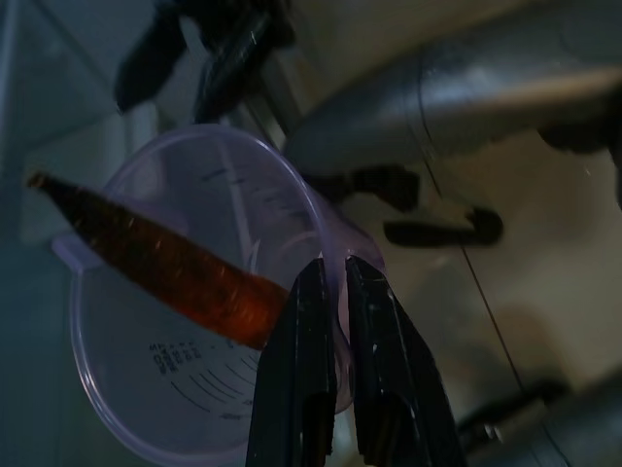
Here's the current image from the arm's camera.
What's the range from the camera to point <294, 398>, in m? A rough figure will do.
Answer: About 0.07 m.
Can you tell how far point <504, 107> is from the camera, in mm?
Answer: About 280 mm.
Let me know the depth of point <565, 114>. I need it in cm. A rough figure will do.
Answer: About 27 cm.
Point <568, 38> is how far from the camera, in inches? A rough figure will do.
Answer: About 10 in.
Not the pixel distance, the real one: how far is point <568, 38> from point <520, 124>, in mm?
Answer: About 59 mm.
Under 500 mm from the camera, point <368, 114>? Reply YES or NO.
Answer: YES.
